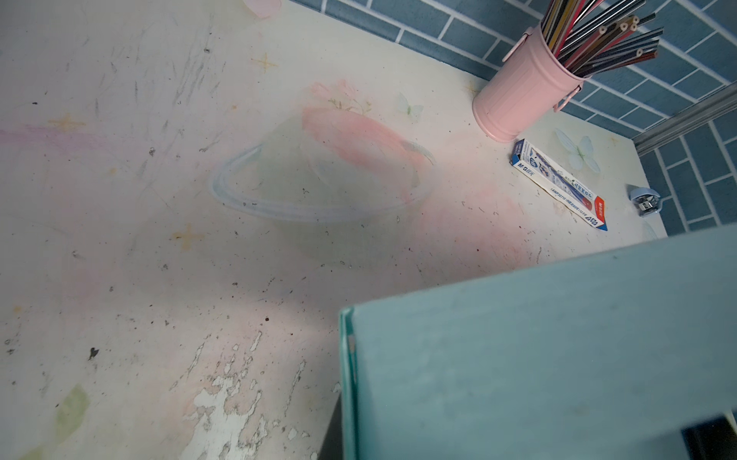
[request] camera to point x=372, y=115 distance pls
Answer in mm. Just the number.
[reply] 346
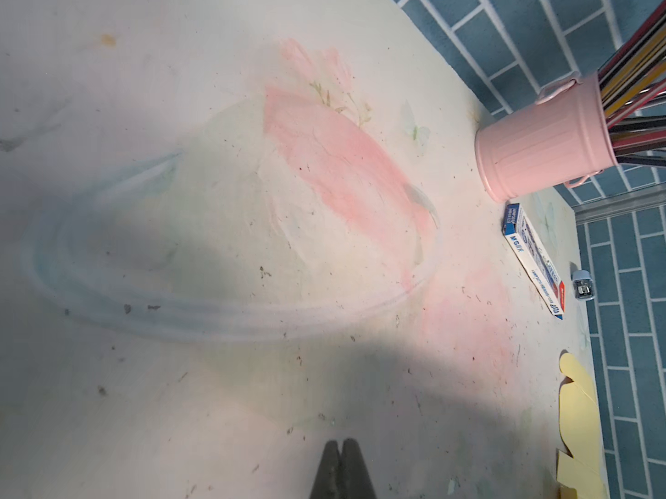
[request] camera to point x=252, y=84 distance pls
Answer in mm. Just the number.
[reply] 189
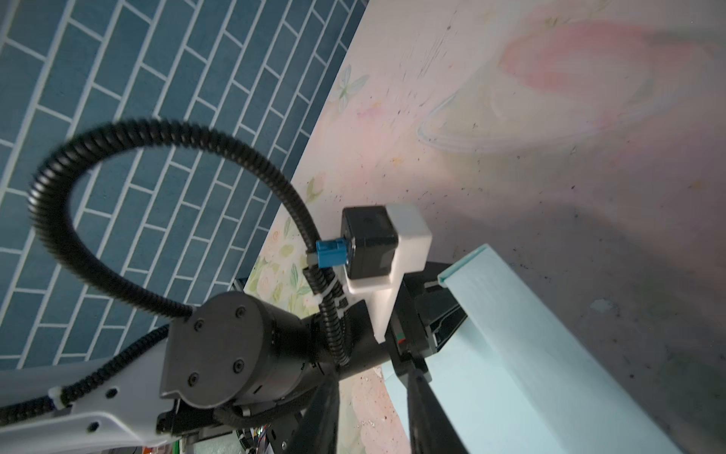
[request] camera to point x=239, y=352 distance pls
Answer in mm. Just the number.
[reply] 135
